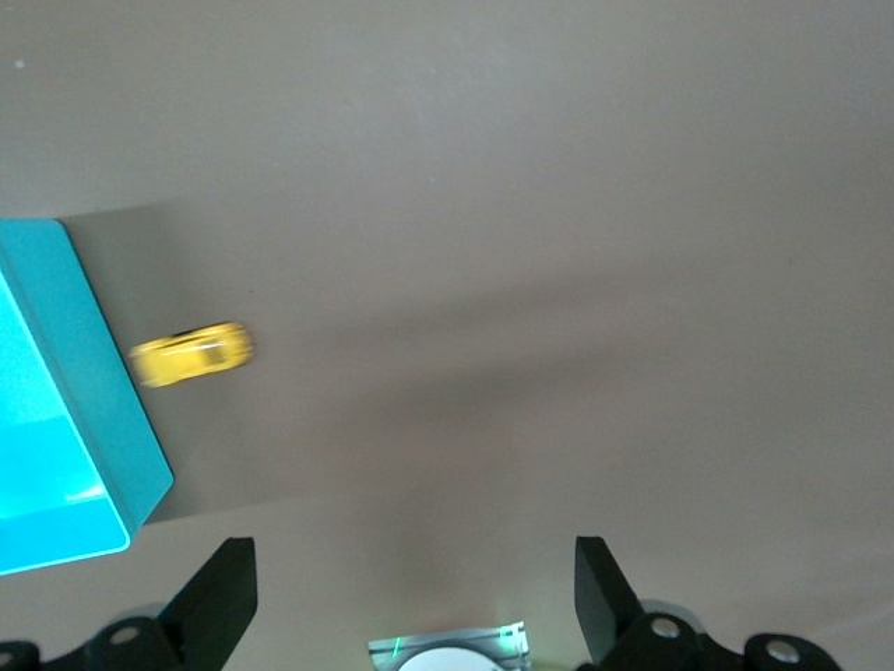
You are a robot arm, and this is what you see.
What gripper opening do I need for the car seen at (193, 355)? 1.8 inches
